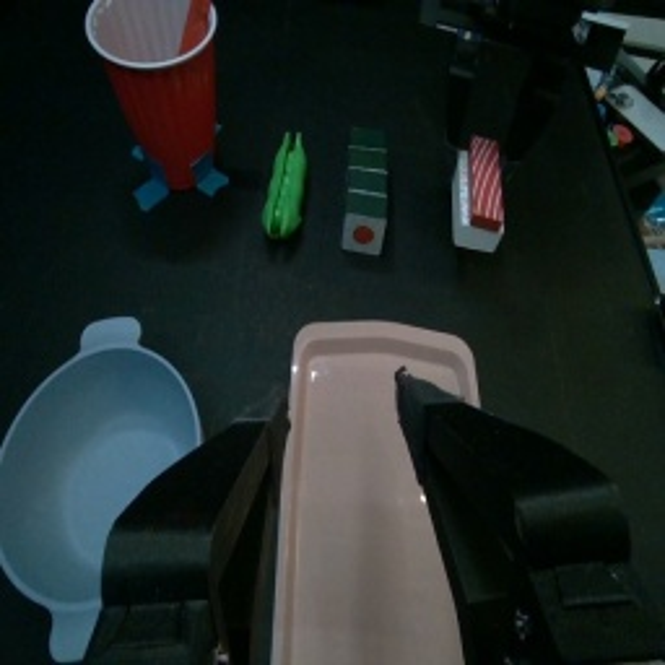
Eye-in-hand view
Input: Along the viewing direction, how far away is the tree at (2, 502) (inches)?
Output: tree not found
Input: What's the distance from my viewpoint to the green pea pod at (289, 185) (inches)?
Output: 14.9 inches
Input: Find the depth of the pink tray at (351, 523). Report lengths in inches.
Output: 11.5 inches
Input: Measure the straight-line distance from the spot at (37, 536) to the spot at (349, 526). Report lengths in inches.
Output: 7.8 inches
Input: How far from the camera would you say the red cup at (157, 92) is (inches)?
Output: 12.9 inches
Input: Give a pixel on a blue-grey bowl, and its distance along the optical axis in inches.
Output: (92, 471), 11.1 inches
